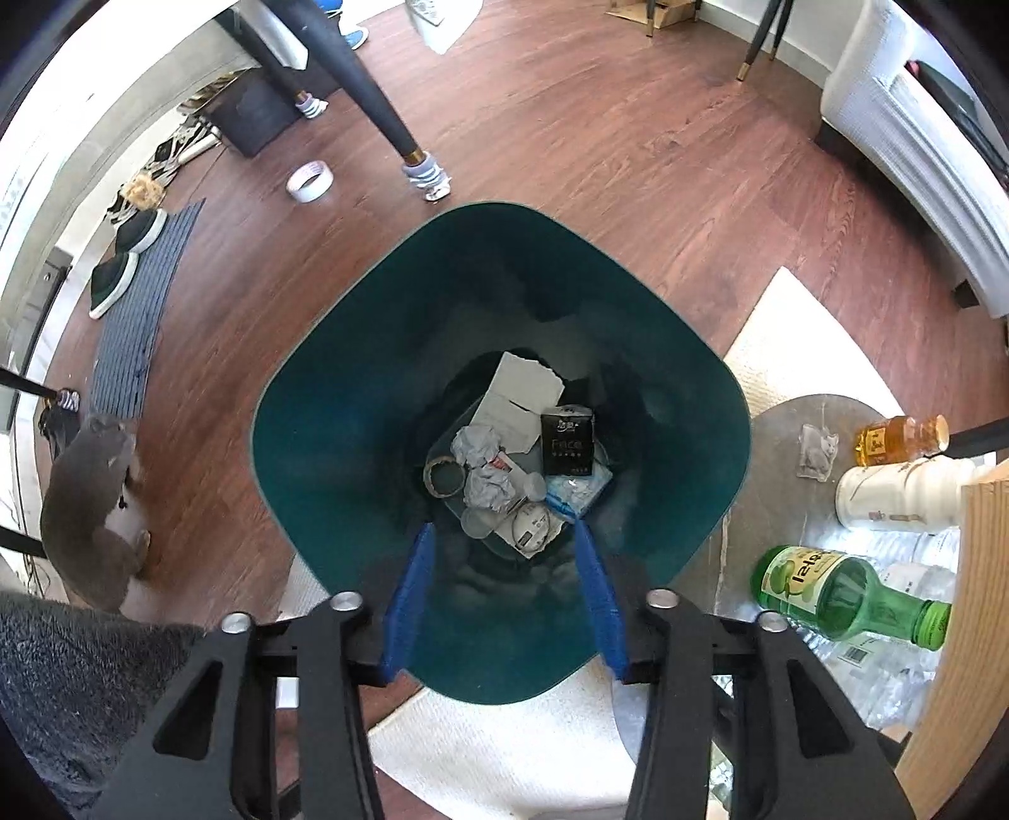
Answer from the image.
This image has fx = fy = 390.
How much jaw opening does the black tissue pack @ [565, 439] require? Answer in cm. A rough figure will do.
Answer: About 5 centimeters.
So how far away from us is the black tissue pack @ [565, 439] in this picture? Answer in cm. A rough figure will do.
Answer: About 39 centimeters.
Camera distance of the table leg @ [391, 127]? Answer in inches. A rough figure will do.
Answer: About 15 inches.
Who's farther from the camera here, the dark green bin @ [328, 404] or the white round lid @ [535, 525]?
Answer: The white round lid.
